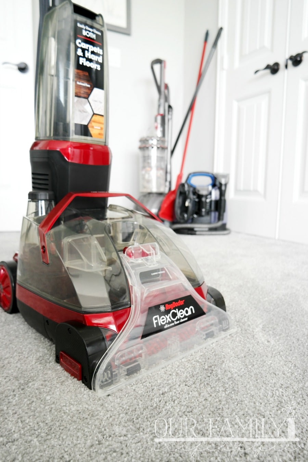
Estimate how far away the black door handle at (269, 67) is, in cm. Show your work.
Edge pixels: (254, 73), (279, 66)
Physical size ≈ 14.1 cm
Apparent size = √((279 - 254)² + (73 - 66)²) = 26 px
Focal length ≈ 310 px
Depth = focal length · physical size / apparent size = 310 · 14.1 / 26 = 168.1 cm
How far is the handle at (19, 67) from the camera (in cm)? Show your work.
Edge pixels: (3, 62), (27, 72)
Physical size ≈ 15.0 cm
Apparent size = √((27 - 3)² + (72 - 62)²) = 26 px
Depth = focal length · physical size / apparent size = 310 · 15.0 / 26 = 178.8 cm
